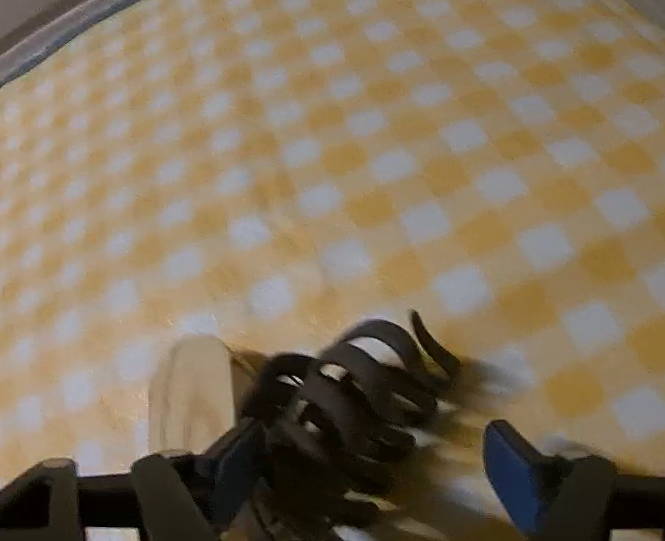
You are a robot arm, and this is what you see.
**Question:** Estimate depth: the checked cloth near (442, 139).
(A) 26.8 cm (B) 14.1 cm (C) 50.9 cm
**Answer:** (A) 26.8 cm

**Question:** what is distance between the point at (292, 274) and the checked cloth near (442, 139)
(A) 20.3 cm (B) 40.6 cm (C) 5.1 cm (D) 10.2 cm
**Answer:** (D) 10.2 cm

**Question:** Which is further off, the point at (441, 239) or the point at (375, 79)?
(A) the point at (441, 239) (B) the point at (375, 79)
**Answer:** (B) the point at (375, 79)

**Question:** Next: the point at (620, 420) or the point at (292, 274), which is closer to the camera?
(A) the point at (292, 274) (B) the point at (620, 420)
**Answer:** (B) the point at (620, 420)

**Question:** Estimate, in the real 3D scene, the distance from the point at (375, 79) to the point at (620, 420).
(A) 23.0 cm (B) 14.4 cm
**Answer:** (A) 23.0 cm

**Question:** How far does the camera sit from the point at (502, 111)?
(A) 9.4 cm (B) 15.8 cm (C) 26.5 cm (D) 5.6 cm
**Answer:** (C) 26.5 cm

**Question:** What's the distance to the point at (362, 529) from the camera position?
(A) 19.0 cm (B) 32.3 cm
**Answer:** (A) 19.0 cm

